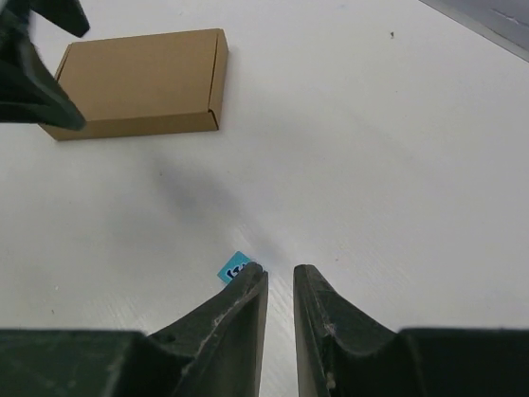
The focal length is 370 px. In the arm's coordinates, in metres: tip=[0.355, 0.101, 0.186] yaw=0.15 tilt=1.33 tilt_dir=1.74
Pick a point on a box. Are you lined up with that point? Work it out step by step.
Box: at (141, 80)
Going straight down, the gripper lands at: (304, 343)
Error right in the image ~ -0.181 m
Error up in the image ~ 0.290 m
Image right, in the arm's axes = (cos(yaw), sin(yaw)) = (cos(0.15), sin(0.15)) = (0.989, 0.149)
Image up, in the arm's axes = (-sin(yaw), cos(yaw)) = (-0.149, 0.989)
Move = error right * image right + error up * image up = -0.181 * (0.989, 0.149) + 0.290 * (-0.149, 0.989) = (-0.222, 0.260) m
New position = tip + move = (0.355, 0.101) + (-0.222, 0.260) = (0.133, 0.361) m
Length of the move = sqrt((-0.222)**2 + 0.260**2) = 0.342 m
Lined up (within 0.02 m)? 0.342 >= 0.02, so no
